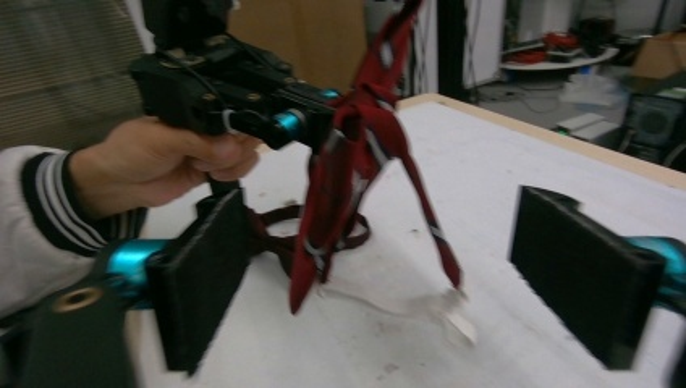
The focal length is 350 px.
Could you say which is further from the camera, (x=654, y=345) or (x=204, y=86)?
(x=654, y=345)

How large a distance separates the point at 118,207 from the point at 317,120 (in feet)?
0.596

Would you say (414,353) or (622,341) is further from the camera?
(414,353)

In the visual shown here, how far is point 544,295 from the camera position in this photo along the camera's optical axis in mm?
88

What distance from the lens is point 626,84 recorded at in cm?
213.0

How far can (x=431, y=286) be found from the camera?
0.288 meters

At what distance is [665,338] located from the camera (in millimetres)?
224

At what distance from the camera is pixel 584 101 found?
2102 mm

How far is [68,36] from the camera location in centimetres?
186.9

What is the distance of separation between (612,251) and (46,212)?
11.85 inches

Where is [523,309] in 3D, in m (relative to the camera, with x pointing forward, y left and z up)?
(0.258, -0.132, -0.086)

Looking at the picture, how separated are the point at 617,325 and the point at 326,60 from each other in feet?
6.337

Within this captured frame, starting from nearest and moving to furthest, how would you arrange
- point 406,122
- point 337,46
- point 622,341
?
point 622,341 → point 406,122 → point 337,46

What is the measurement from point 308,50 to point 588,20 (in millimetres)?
2236

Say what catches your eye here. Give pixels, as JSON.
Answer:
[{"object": "tie", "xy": [348, 170]}]

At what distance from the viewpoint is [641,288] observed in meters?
0.062

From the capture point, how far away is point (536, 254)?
90 millimetres

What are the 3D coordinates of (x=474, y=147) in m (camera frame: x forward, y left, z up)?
(0.479, -0.179, 0.061)
